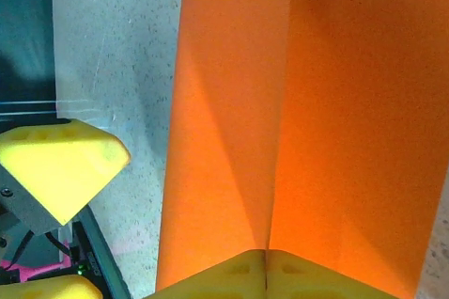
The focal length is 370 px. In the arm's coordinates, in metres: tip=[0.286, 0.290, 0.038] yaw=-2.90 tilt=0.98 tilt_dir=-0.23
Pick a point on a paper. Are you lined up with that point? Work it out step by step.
Paper: at (354, 119)
Where the gripper would land if lowered straight down: (333, 247)
Gap right in the picture: about 0.006 m
Gap up in the picture: about 0.038 m
Picture right, in the arm's axes = (cos(yaw), sin(yaw)) = (cos(-2.90), sin(-2.90)) = (-0.971, -0.239)
Picture up, in the arm's axes = (-sin(yaw), cos(yaw)) = (0.239, -0.971)
Move = gap right * picture right + gap up * picture up = 0.006 * (-0.971, -0.239) + 0.038 * (0.239, -0.971) = (0.003, -0.038) m
New position = tip + move = (0.286, 0.290) + (0.003, -0.038) = (0.289, 0.252) m
Distance to move = sqrt(0.003^2 + (-0.038)^2) = 0.038 m
Lined up (within 0.02 m)? 0.038 >= 0.02, so no
